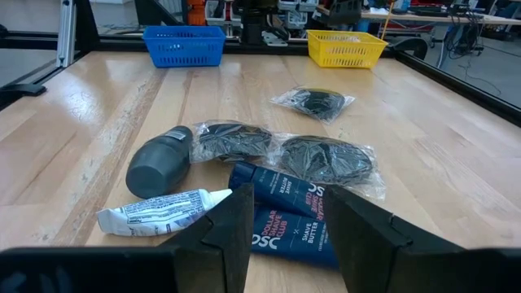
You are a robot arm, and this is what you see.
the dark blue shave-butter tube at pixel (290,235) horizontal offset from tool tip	Right: 10 millimetres.
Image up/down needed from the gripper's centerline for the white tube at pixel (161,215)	Down.
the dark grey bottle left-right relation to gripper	Left.
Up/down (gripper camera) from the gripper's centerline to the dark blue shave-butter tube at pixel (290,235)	Down.
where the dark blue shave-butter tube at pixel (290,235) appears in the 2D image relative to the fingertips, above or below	Below.
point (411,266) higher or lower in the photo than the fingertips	Lower.
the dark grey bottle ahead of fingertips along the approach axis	97 millimetres.
